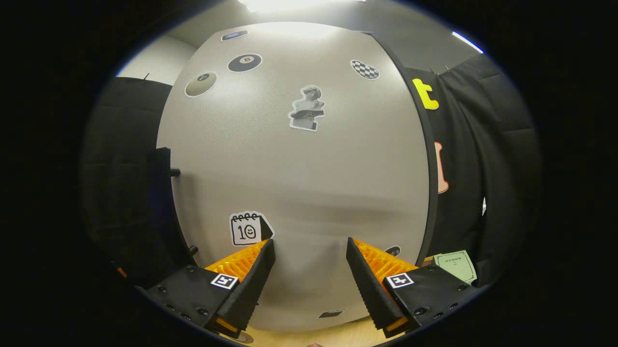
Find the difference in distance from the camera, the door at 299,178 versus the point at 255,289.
73 mm

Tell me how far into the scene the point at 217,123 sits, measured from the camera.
130 mm

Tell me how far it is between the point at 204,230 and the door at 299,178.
121 mm

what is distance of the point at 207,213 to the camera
127 mm

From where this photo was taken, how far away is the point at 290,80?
146 mm

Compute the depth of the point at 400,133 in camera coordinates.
174 mm

